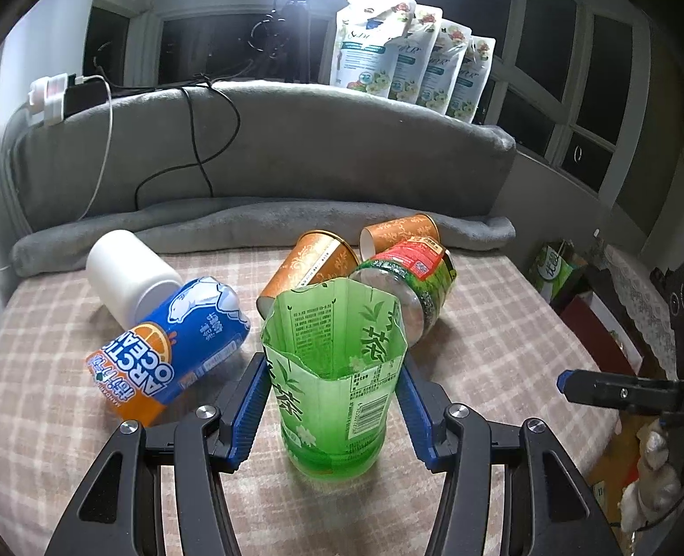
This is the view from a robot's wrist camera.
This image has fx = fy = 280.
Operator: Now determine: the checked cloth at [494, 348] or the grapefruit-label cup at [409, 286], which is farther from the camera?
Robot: The checked cloth.
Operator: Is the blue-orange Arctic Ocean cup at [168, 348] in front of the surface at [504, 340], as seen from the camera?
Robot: Yes.
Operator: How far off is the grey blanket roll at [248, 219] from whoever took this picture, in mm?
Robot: 304 mm.
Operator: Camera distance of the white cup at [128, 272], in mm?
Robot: 169 mm.
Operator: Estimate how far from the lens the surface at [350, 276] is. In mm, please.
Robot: 224 mm.
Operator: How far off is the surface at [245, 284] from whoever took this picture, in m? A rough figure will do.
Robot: 0.28 m.
